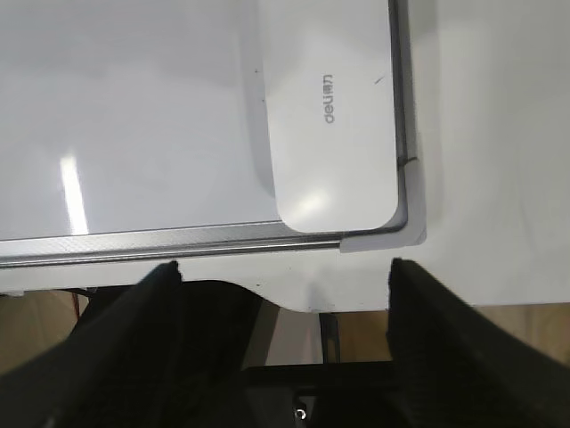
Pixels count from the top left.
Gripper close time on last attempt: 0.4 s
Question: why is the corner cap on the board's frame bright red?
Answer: It isn't red; the corner cap is grey.

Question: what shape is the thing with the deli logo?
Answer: Rectangle with rounded corners

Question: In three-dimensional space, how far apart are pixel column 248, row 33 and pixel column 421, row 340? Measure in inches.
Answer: 7.8 inches

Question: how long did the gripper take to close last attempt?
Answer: It took 0.4 s to close.

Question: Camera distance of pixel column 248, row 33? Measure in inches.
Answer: 9.6 inches

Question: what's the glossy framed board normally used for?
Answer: It's normally used for writing or drawing on with dry-erase markers.

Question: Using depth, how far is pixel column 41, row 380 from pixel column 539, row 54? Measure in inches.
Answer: 10.4 inches

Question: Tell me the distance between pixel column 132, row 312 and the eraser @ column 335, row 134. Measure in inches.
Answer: 5.7 inches

